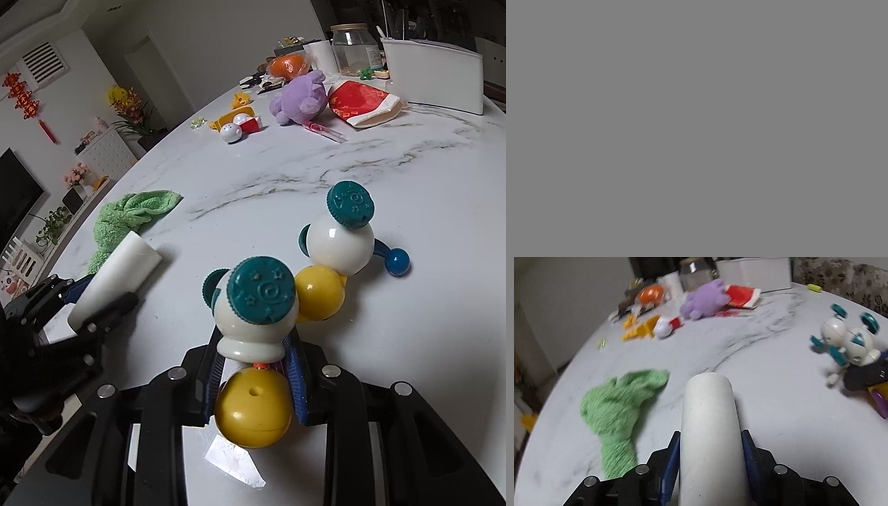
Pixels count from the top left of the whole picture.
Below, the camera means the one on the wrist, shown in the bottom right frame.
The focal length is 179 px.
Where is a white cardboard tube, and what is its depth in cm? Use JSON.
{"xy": [710, 443], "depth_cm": 9.2}
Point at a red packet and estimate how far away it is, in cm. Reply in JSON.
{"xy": [740, 295], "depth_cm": 34.1}
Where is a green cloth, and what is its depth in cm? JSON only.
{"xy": [615, 405], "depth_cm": 13.6}
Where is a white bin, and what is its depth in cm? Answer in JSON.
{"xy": [755, 273], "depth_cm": 38.2}
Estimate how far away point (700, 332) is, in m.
0.290
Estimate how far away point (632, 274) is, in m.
2.288
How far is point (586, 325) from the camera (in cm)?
248.4
